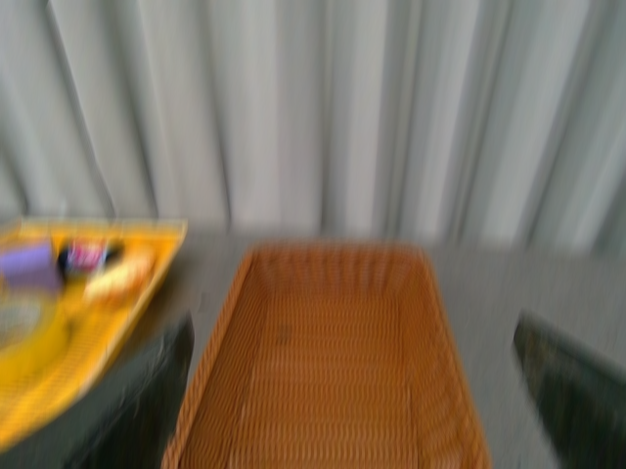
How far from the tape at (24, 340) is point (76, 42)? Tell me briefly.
Best guess: 16.5 inches.
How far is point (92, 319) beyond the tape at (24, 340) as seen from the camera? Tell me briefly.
Point (92, 319) is farther by 3.6 inches.
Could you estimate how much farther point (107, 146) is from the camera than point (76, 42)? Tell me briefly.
Point (107, 146) sits 3.4 inches further back.
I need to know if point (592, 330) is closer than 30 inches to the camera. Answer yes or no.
Yes
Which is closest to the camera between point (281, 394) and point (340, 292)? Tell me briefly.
Point (281, 394) is in front.
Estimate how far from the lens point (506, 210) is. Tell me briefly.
Estimated at 25.7 inches.
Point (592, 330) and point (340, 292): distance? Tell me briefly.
They're about 12.7 inches apart.
